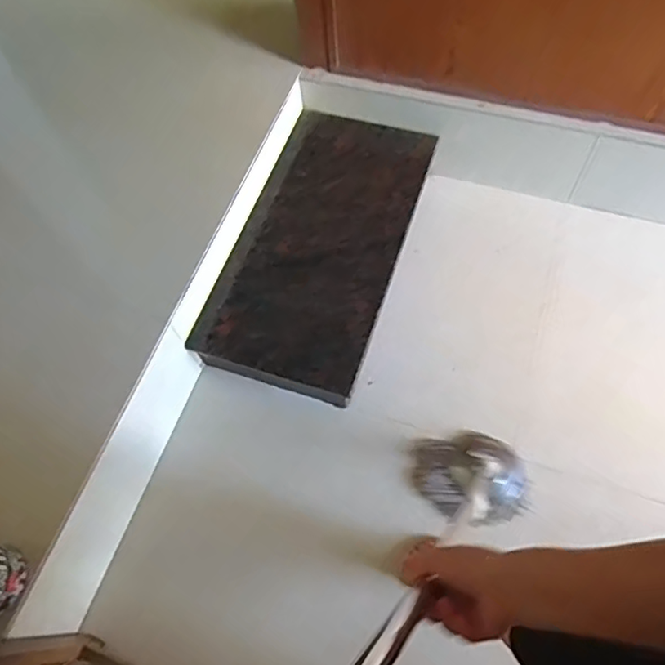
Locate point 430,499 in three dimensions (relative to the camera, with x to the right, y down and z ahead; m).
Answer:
(0.217, 0.369, 1.226)

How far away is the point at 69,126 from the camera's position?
246.3cm

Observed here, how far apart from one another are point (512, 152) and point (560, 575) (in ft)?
4.298

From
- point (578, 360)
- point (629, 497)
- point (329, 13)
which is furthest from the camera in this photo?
point (578, 360)

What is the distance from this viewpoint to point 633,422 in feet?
4.643

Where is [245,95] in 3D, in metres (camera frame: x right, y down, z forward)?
(-0.231, -0.631, 1.476)

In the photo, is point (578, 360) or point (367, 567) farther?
point (578, 360)

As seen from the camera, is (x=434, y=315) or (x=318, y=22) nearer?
(x=318, y=22)

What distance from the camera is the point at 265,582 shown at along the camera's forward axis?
48.62 inches

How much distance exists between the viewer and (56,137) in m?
2.499

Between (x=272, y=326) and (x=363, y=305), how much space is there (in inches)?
8.56

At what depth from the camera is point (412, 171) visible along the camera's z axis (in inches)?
57.51

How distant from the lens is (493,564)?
45.8cm

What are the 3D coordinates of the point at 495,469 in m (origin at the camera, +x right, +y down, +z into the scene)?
(0.357, 0.300, 1.217)

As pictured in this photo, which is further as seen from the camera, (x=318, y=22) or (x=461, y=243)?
(x=461, y=243)

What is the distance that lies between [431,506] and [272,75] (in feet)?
3.814

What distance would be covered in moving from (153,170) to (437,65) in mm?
825

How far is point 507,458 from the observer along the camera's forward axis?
1234 millimetres

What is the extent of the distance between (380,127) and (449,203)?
0.291 meters

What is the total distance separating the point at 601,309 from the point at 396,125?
74.7 centimetres

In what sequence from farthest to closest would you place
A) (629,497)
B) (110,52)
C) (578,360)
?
1. (110,52)
2. (578,360)
3. (629,497)

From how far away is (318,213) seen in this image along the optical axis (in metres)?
1.416

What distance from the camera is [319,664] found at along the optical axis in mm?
1171
